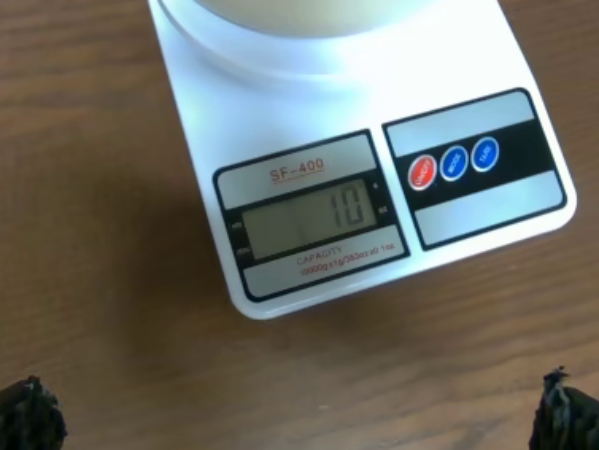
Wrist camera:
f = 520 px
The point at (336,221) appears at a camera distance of 20.8 cm.
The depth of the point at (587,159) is 23.9 cm.
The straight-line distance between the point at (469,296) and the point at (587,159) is 8.9 cm.
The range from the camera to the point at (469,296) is 21.9 cm.
